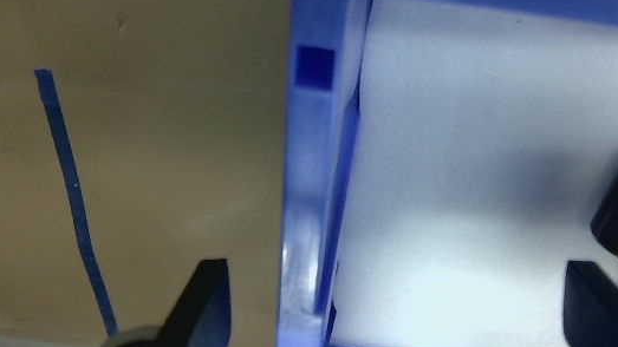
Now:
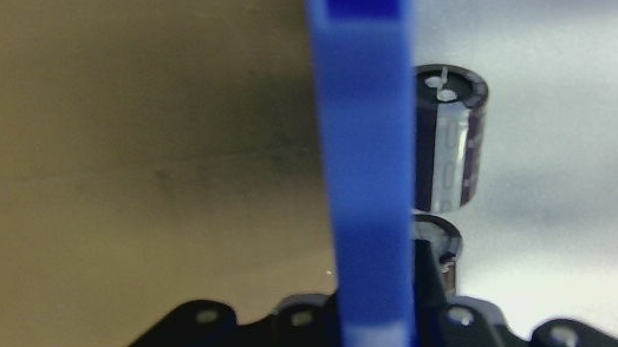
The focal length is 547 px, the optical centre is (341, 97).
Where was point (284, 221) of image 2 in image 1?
out of view
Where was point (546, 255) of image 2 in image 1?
out of view
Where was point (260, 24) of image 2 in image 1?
out of view
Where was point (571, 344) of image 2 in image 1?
on the gripper
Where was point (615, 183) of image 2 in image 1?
out of view
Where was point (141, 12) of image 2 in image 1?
out of view
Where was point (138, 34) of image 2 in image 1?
out of view
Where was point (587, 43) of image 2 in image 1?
out of view
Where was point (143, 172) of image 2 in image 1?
out of view
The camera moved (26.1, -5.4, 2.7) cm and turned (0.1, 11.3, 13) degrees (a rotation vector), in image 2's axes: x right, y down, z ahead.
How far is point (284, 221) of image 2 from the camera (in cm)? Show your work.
In image 1: out of view, so can't triangulate
Estimated depth ≈ 30.1 cm
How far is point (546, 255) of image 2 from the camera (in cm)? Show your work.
In image 1: out of view, so can't triangulate
Estimated depth ≈ 33.8 cm
